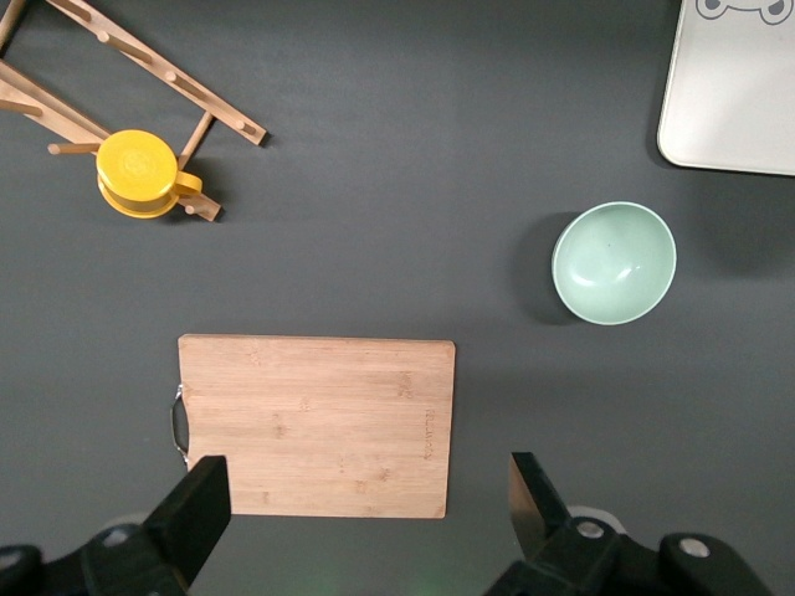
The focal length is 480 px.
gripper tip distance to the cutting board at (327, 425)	45.0 centimeters
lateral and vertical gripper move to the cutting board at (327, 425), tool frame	8.2 centimeters left, 12.7 centimeters down
